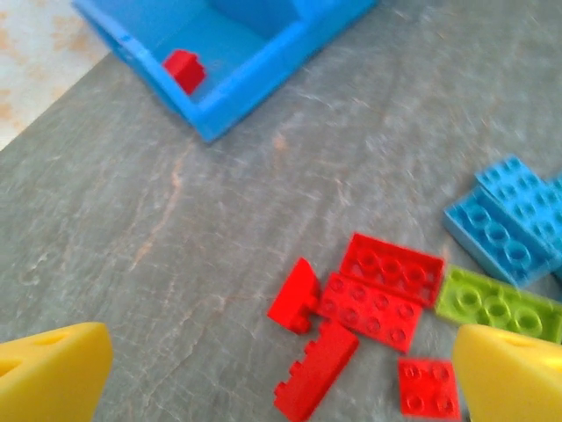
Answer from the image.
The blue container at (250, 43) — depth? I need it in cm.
41.1 cm
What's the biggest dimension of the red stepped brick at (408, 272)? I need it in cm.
6.4 cm
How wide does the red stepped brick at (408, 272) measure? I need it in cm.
3.1 cm
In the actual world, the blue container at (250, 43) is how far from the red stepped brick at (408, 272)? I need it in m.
0.324 m
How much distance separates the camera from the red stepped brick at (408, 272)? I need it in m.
0.234 m
